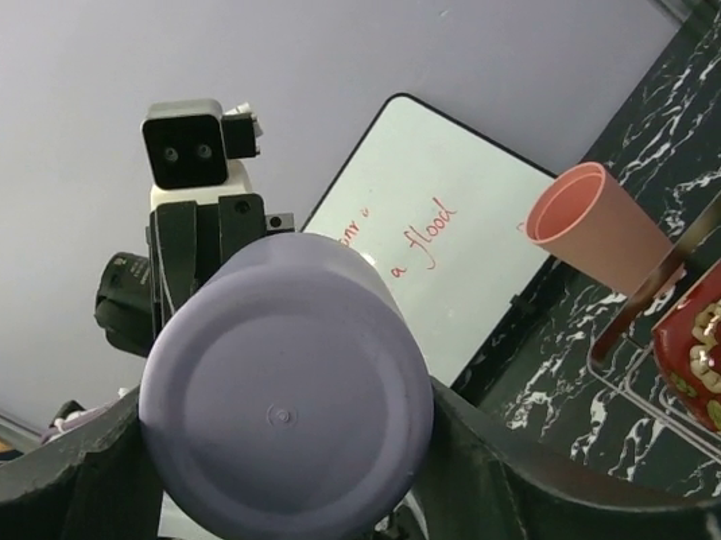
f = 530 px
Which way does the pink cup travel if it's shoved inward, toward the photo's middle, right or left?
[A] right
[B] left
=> B
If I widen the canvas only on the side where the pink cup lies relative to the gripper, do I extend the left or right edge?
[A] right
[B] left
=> A
